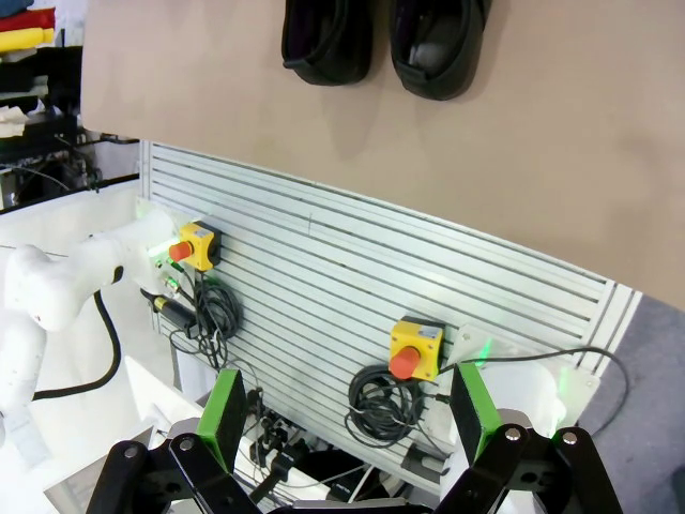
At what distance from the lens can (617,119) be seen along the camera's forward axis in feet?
0.912

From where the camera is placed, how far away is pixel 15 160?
208.0 centimetres

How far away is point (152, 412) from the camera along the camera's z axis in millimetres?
1078

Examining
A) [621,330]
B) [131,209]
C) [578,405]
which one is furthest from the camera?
[131,209]

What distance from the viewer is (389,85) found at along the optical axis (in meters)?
0.381

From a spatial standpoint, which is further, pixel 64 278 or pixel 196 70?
pixel 64 278

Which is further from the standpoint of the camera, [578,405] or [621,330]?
[578,405]

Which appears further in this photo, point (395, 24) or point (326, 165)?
point (326, 165)

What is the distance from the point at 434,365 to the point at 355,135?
13.81 inches

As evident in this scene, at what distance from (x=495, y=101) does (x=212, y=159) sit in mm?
577

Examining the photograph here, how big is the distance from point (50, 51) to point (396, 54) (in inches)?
79.90

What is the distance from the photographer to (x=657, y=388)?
1042 mm

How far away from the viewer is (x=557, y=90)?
0.299 meters

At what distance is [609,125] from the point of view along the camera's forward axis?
0.931ft

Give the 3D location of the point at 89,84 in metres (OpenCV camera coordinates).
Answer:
(-0.561, -0.404, 0.669)

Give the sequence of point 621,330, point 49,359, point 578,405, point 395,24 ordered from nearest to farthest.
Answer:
1. point 395,24
2. point 621,330
3. point 578,405
4. point 49,359

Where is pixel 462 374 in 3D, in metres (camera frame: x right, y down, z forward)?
(0.041, 0.037, 0.125)

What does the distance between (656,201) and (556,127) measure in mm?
124

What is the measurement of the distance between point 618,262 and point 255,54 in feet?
1.609

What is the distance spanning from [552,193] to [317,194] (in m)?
0.391

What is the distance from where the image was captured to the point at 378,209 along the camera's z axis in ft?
1.933

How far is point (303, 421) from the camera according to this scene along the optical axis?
849 mm

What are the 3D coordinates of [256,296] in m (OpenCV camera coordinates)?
(-0.178, 0.063, 0.796)
